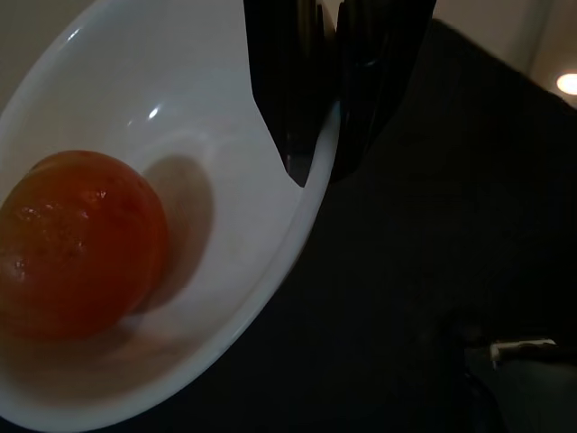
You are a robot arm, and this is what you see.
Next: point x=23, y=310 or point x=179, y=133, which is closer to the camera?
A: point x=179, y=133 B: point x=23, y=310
B
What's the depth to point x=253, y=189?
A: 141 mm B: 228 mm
A
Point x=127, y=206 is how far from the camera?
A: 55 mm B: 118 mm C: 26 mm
B
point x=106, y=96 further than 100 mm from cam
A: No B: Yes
B
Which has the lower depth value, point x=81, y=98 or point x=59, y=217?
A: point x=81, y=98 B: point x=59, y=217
B
